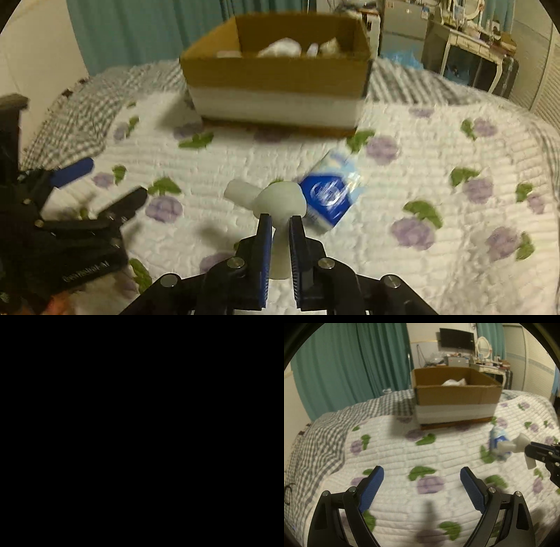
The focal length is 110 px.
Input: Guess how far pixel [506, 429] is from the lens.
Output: 22.9cm
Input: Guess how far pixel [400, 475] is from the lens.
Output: 18.9cm
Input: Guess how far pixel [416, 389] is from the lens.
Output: 17.6cm
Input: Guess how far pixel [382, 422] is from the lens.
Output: 27.1cm
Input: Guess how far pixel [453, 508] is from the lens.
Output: 12.8cm
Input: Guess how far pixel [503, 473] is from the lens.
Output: 15.4cm
